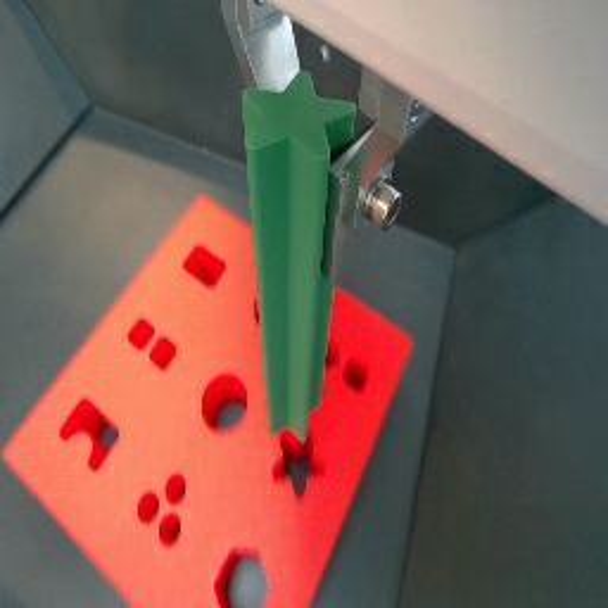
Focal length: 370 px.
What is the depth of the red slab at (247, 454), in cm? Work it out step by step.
Real size ≈ 23.0 cm
Edges: (86, 341), (342, 521)
Apparent size = sqrt((342 - 86)^2 + (521 - 341)^2) = 313 px
Distance = focal length * real size / apparent size = 370 * 23.0 / 313 = 27.2 cm
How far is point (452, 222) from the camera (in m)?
0.393
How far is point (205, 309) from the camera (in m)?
0.318
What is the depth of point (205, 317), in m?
0.316
